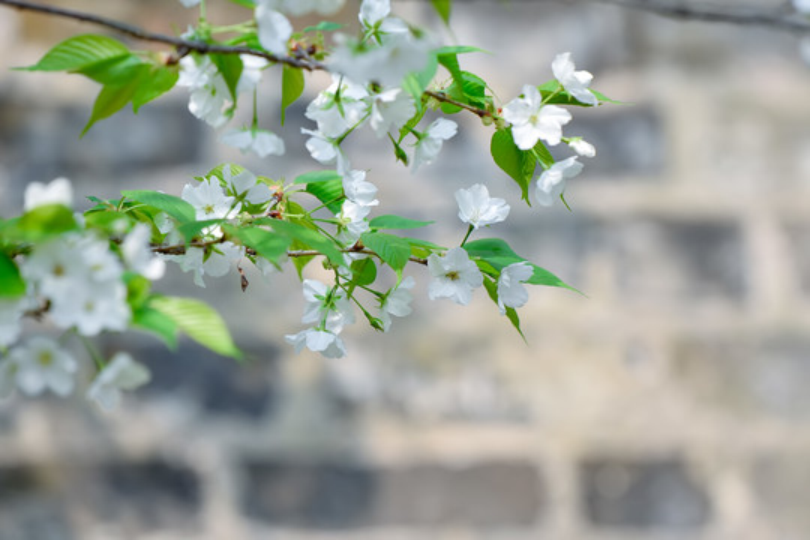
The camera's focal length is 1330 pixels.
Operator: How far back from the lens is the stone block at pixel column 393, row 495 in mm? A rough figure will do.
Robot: 1656 mm
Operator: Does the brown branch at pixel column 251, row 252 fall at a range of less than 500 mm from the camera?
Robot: No
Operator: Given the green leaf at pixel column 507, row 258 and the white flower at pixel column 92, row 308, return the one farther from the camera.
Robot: The green leaf
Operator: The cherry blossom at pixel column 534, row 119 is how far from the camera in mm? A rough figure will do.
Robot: 736 mm
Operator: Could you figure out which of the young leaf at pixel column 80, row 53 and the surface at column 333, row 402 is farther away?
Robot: The surface at column 333, row 402
